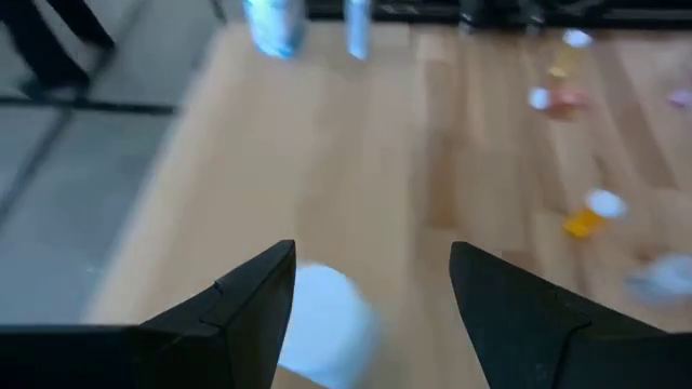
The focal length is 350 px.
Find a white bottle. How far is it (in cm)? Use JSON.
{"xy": [275, 16], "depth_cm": 29.6}
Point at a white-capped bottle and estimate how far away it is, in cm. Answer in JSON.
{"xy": [361, 48], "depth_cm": 31.6}
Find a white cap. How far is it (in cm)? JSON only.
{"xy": [575, 37], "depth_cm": 46.5}
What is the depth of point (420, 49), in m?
0.559
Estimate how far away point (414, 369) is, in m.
0.326
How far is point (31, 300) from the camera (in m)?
1.227
